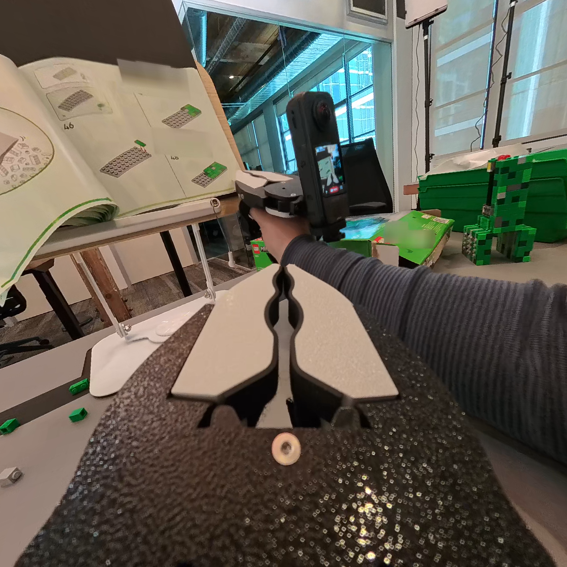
Question: Does point (211, 231) or the open instruction booklet @ (122, 138) sit farther from the camera? Tell me briefly.
Answer: Point (211, 231), I'd say.

Question: I'm checking: point (0, 356) further than 1000 mm from the camera? Answer yes or no.
Answer: Yes

Question: How far away from the viewer does point (492, 454) sit? Tell me briefly.
Answer: Point (492, 454) sits about 142 mm away.

Question: Estimate how far from the lens point (389, 473) is. Tell me briefly.
Answer: Close to 46 mm.

